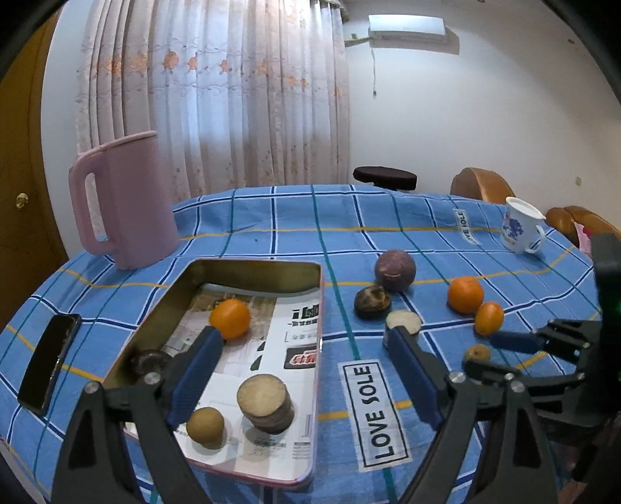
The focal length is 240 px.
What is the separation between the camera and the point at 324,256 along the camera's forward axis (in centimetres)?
34.3

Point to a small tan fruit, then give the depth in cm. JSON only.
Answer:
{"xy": [205, 427], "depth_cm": 11.6}

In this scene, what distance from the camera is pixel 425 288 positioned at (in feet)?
0.885

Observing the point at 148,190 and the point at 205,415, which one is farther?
the point at 148,190

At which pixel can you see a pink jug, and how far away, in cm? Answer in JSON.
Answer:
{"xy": [124, 202], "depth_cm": 27.6}

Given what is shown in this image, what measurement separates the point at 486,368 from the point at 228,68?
4.850 ft

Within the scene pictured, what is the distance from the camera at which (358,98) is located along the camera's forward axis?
2.048 m

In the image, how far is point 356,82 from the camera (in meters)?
1.951

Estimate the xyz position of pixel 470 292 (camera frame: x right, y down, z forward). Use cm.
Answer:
(18.5, 3.0, 21.5)

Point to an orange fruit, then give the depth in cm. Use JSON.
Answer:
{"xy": [230, 319], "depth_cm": 19.6}

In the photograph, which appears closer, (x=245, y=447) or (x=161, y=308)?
(x=245, y=447)

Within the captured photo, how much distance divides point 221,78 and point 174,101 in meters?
0.327

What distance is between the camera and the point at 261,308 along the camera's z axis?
248 mm

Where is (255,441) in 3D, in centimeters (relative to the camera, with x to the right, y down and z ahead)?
(-3.3, 12.1, 12.8)

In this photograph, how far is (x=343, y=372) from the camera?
179 millimetres

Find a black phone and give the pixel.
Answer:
(49,363)

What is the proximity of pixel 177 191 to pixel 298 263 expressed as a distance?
3.108 ft

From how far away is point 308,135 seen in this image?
1729 millimetres

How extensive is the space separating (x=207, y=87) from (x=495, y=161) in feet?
8.641

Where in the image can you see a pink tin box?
(316, 349)

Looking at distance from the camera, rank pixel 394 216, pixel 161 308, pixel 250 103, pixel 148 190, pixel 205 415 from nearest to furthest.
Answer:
1. pixel 205 415
2. pixel 161 308
3. pixel 148 190
4. pixel 394 216
5. pixel 250 103

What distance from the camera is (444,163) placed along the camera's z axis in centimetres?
201.8
